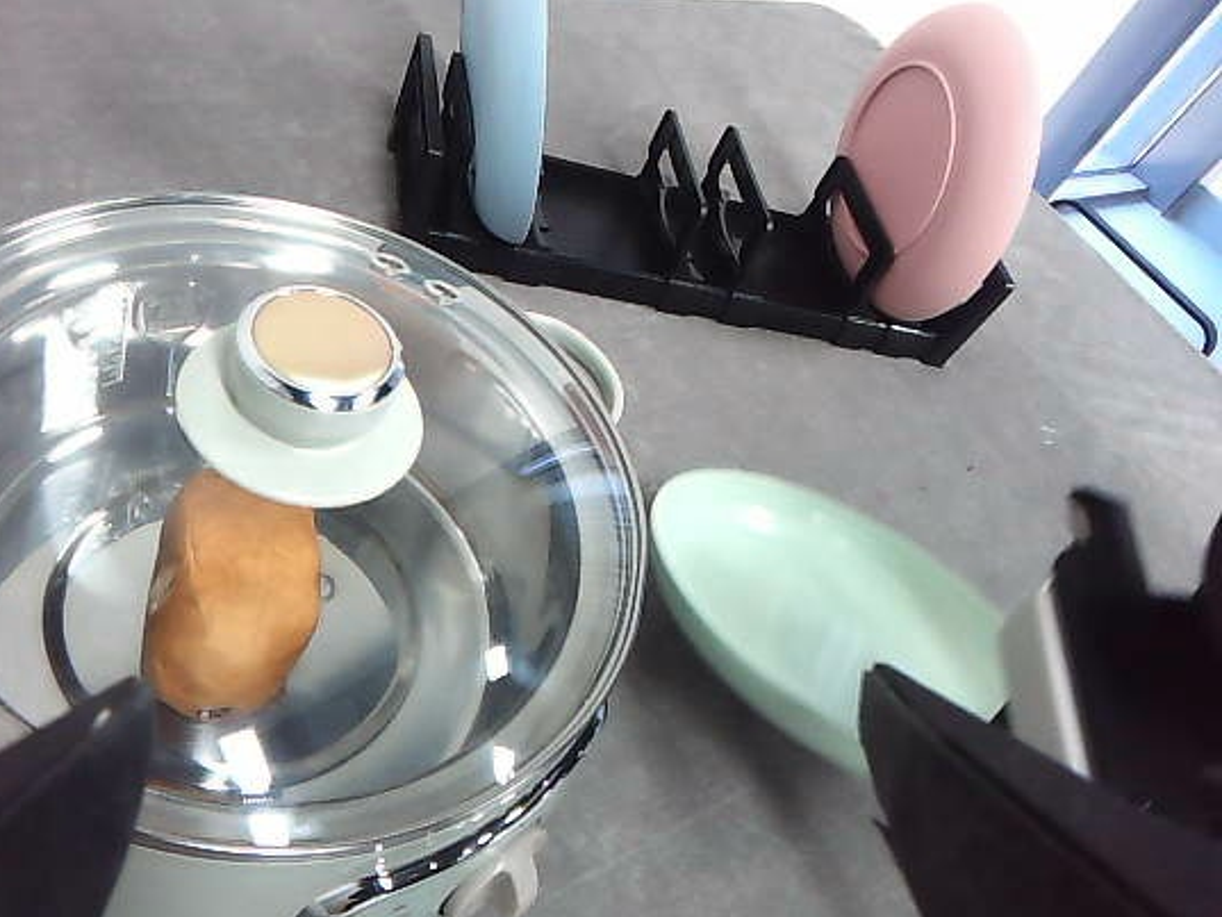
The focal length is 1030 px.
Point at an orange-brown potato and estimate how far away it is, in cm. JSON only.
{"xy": [233, 608], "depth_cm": 32.9}
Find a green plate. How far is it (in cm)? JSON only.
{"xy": [795, 592], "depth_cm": 49.6}
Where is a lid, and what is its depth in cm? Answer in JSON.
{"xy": [10, 456], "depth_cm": 35.8}
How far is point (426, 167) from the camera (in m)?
0.600
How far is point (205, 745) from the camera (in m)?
0.362
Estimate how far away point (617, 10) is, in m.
0.955
